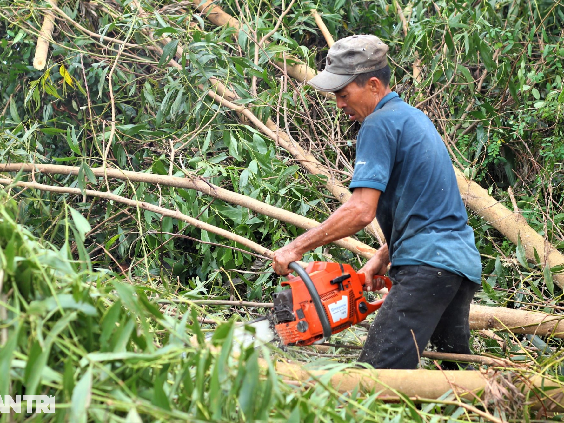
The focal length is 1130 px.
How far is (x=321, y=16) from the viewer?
937 centimetres

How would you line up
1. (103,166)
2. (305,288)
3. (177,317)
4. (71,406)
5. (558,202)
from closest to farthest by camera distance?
1. (71,406)
2. (177,317)
3. (305,288)
4. (103,166)
5. (558,202)

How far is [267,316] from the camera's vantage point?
15.8 feet

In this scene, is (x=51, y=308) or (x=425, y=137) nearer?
(x=51, y=308)

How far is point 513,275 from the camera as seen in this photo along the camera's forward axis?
22.7 ft

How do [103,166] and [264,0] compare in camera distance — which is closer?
[103,166]

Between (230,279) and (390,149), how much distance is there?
7.99 feet

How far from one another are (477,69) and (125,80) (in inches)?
112

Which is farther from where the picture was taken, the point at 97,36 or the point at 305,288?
the point at 97,36

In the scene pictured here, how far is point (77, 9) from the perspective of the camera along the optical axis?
31.1 ft

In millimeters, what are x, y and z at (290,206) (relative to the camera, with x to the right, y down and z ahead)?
(53, -35, 7266)

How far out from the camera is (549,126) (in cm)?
818

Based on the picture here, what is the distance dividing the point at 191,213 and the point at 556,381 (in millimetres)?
3405

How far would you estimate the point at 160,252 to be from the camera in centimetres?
743

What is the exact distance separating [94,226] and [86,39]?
1.61 meters

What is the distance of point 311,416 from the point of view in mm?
3049

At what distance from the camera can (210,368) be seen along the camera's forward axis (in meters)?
3.15

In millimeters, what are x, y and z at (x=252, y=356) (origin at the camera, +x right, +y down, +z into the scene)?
(-78, 385, 2992)

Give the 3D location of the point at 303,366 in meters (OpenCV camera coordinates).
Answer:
(0.08, 0.55, 3.98)

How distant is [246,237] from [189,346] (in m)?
3.96

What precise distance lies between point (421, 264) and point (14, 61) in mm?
6131

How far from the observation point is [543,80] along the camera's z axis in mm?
8357

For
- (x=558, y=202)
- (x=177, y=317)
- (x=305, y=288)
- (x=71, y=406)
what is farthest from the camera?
(x=558, y=202)
